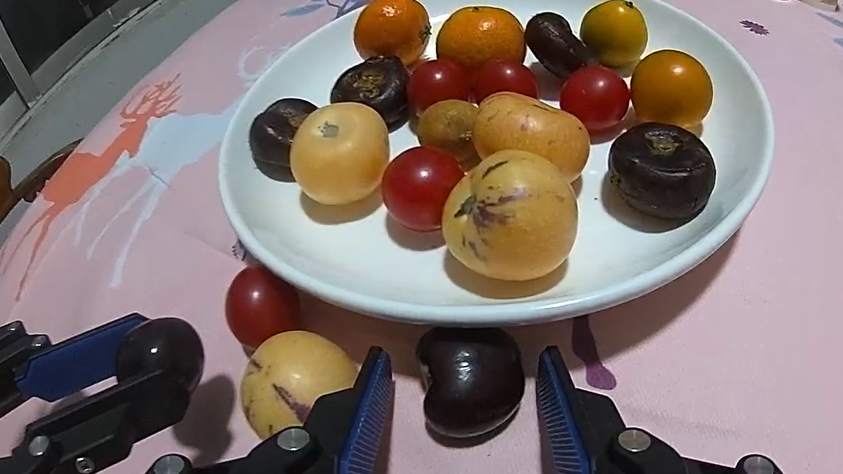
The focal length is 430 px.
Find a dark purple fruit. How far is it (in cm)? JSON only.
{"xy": [472, 371], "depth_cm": 11.1}
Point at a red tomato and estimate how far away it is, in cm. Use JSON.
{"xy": [418, 181], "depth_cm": 14.5}
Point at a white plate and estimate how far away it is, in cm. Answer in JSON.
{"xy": [356, 260], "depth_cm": 15.8}
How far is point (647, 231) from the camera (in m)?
0.14
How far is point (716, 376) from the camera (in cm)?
12.0
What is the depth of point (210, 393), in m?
0.14
